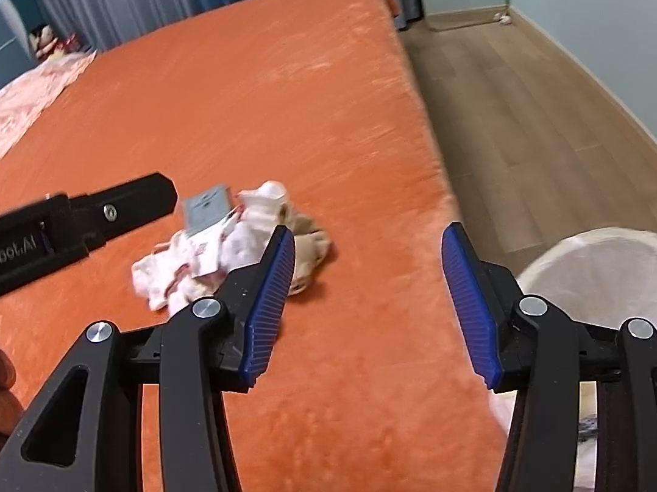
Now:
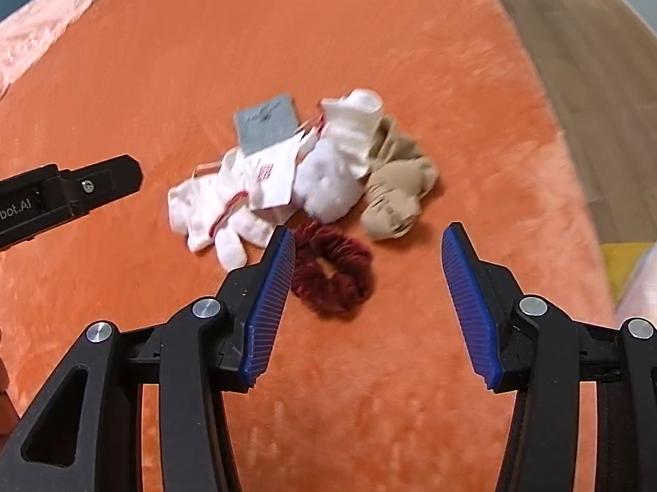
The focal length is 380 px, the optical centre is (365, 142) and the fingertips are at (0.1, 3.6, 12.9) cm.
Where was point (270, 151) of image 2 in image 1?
[205, 232]
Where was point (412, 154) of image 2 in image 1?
[309, 229]
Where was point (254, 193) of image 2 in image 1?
[193, 265]
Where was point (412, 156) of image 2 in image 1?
[309, 231]
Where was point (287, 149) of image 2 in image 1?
[217, 230]
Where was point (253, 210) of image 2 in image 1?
[194, 277]
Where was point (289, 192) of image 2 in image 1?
[216, 263]
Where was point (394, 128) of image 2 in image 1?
[291, 211]
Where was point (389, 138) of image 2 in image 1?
[287, 219]
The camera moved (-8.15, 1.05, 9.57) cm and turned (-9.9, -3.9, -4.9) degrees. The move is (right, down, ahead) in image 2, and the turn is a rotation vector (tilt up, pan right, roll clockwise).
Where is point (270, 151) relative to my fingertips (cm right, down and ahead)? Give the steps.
Match in image 1: (205, 232)
Lens distortion: too large to triangulate
Estimated depth ≈ 34.3 cm
Right of the camera ≈ -8.8 cm
Down from the camera ≈ 0.9 cm
From the fingertips = (right, down, depth) - fingertips = (-8.8, 0.9, 34.3) - (0.1, 3.6, 12.9) = (-8.9, -2.7, 21.4) cm
Between the fingers? no
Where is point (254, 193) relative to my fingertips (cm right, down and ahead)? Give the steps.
Match in image 1: (193, 265)
Lens distortion: too large to triangulate
Estimated depth ≈ 31.9 cm
Right of the camera ≈ -9.7 cm
Down from the camera ≈ 4.5 cm
From the fingertips = (right, down, depth) - fingertips = (-9.7, 4.5, 31.9) - (0.1, 3.6, 12.9) = (-9.8, 0.9, 19.0) cm
Between the fingers? no
